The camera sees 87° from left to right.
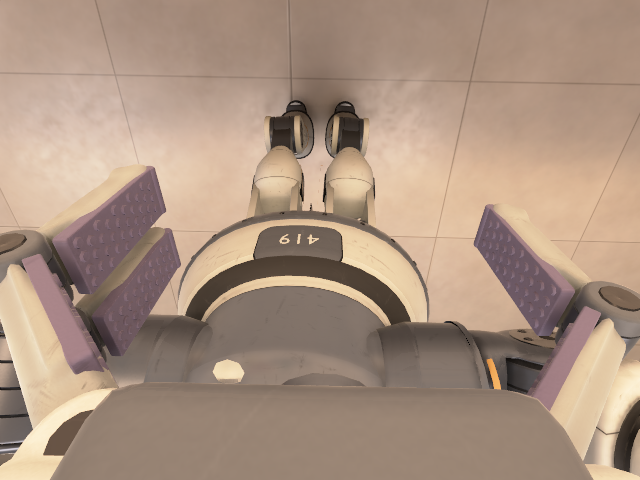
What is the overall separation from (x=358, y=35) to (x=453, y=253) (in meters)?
0.936

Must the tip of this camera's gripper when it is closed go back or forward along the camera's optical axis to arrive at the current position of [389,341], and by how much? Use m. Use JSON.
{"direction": "forward", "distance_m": 0.140}

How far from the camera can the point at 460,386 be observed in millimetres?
242

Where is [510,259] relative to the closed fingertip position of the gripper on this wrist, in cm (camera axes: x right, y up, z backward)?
(6.1, -1.4, 2.2)

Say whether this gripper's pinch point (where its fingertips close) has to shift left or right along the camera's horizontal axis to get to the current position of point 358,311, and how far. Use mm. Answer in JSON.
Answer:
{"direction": "right", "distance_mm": 34}

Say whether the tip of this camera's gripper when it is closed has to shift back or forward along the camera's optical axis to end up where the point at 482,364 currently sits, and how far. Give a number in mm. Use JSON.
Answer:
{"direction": "forward", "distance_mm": 116}

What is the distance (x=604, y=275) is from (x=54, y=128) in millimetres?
2337

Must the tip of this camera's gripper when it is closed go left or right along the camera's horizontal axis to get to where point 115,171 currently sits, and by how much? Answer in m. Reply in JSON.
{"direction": "left", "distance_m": 0.070}

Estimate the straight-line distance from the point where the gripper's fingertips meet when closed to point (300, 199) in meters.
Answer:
0.578

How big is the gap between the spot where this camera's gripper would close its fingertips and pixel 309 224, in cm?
26.2

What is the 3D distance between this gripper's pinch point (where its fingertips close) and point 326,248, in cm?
22.0

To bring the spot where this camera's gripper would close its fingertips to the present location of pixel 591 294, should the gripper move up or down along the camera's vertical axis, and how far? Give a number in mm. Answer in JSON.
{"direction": "down", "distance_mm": 21}

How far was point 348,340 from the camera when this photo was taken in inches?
10.46

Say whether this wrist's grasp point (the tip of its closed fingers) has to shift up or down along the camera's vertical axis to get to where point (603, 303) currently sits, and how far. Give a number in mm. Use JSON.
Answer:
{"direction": "down", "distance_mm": 23}

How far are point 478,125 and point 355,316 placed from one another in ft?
3.775

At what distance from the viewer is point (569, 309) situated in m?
0.095

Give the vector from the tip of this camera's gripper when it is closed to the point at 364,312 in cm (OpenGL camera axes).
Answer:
(4.0, -7.4, -18.2)

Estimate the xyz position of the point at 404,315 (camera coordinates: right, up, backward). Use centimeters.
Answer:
(8.9, -8.0, -35.8)

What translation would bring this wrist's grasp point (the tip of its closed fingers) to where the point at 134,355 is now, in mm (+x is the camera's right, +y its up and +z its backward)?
(-140, -94, -121)

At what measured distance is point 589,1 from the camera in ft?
3.328
